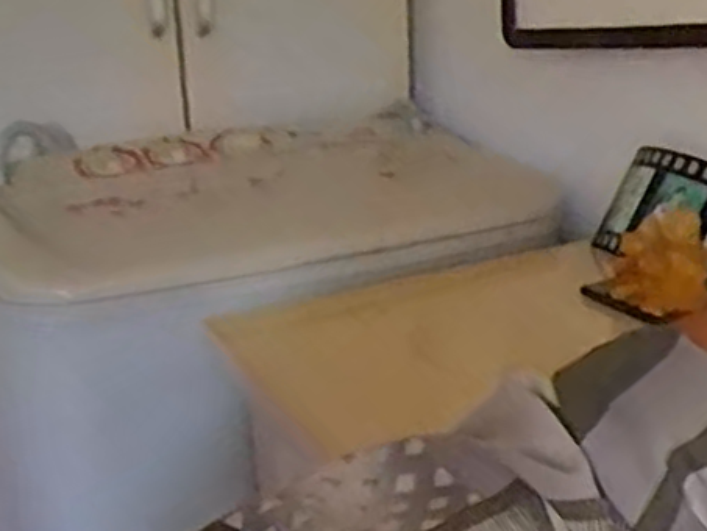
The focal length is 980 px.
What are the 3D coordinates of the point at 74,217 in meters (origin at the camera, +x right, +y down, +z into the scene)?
(-0.365, -0.062, 1.291)

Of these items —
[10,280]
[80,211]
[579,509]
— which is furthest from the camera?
[80,211]

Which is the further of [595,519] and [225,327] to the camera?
[225,327]

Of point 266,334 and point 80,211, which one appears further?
point 80,211

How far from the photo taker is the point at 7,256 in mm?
1136

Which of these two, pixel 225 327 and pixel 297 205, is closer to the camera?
pixel 225 327

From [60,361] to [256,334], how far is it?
23.7cm

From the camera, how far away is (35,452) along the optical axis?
4.316 ft

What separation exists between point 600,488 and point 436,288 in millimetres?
856

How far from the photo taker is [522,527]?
1.087ft

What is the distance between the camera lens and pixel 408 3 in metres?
1.761

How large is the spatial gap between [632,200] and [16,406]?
2.668 ft

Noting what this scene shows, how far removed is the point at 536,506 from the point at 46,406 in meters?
1.026

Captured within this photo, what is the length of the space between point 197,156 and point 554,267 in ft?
1.858

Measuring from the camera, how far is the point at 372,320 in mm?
1199

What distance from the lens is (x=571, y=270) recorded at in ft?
3.978

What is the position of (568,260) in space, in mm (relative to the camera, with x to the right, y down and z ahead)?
(269, -7, 1211)

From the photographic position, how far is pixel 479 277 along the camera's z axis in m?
1.186

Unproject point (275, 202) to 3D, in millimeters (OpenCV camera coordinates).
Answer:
(-106, -86, 1337)

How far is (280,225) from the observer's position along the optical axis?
131.1 cm

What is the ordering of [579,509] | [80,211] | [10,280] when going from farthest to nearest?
[80,211]
[10,280]
[579,509]

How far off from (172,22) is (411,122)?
16.34 inches

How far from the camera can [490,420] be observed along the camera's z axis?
1.227 feet
